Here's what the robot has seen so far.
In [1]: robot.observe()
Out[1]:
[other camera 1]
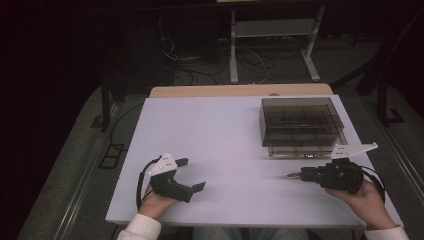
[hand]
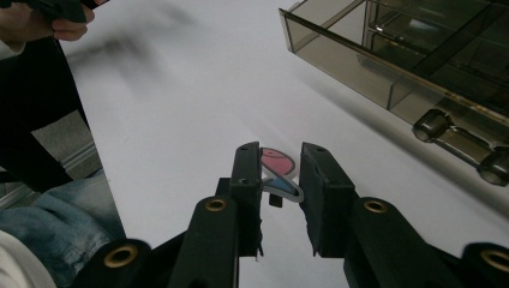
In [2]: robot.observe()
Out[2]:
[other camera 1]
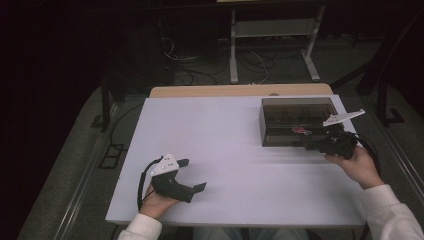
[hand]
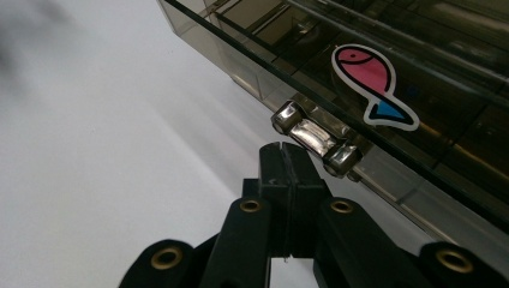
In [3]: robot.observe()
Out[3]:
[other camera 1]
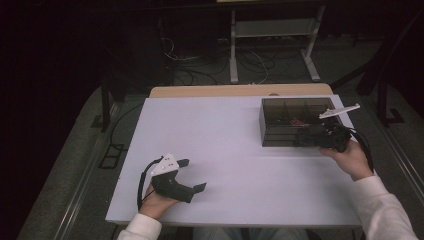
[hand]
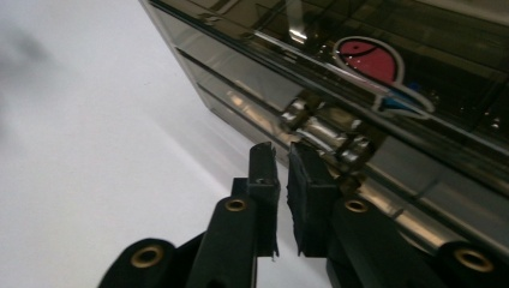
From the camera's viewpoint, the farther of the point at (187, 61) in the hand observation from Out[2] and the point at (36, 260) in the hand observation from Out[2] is the point at (187, 61) in the hand observation from Out[2].
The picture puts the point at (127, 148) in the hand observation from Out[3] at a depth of 222 millimetres.
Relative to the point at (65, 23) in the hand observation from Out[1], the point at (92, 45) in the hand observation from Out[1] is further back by 98 millimetres.
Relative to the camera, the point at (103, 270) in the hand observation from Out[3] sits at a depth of 179 millimetres.
